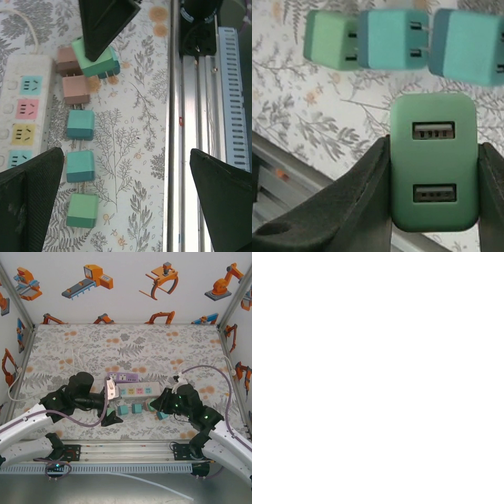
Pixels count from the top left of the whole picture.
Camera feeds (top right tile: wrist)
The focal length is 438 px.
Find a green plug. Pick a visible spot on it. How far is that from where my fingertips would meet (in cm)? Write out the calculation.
Where the fingertips would meet: pixel (436, 149), depth ≈ 14.9 cm
Green plug: pixel (432, 190), depth ≈ 12.5 cm
Ahead = object depth - fingertip depth = 12.5 - 14.9 = -2.4 cm
Right of the fingertips ≈ -0.1 cm
Down from the fingertips ≈ 0.8 cm
Straight-line distance = √(ahead² + right² + down²) = √((-2.4)² + (-0.1)² + 0.8²) = 2.5 cm
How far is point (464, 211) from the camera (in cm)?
12.4
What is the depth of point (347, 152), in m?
0.365
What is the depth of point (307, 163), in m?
0.404
